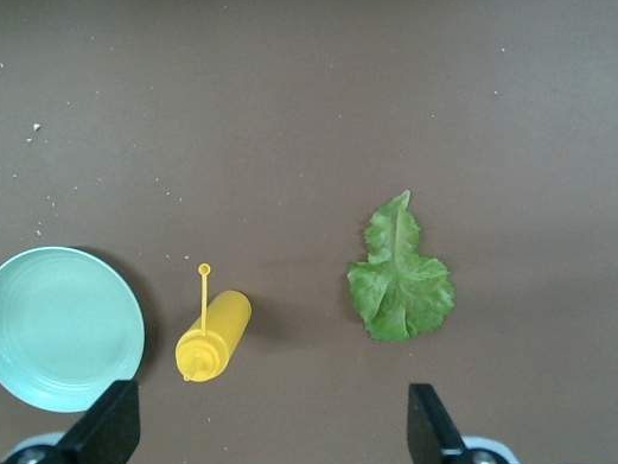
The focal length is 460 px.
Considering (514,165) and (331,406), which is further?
(331,406)

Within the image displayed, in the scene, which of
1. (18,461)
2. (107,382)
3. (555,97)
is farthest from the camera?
(107,382)

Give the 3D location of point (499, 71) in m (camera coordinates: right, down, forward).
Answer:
(0.210, -0.176, 0.501)

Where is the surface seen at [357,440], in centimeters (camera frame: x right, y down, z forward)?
(5.9, 25.5, 56.0)

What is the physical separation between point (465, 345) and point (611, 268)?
7.41 inches

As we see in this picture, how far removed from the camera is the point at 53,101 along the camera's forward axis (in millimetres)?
518

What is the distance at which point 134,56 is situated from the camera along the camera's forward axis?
1.670 feet

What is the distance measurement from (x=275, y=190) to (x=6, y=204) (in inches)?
12.56

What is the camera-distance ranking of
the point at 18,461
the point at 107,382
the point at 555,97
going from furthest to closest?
the point at 107,382 > the point at 555,97 > the point at 18,461

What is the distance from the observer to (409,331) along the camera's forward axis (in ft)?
1.751

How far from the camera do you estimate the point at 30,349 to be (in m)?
0.550

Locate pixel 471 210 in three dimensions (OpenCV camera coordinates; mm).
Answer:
(185, -24, 521)

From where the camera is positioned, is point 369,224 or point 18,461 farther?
point 369,224

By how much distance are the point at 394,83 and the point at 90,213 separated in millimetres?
378

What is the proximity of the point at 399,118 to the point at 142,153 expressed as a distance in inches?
11.54

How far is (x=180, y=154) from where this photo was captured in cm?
52.2

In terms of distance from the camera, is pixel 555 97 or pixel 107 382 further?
pixel 107 382

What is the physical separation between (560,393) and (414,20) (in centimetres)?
46.4

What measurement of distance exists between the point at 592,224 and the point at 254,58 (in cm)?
42.5

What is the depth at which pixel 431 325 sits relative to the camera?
532mm

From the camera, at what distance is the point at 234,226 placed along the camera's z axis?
531 millimetres

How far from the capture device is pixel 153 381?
1.832 ft

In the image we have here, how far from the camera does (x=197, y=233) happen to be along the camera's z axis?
1.748ft
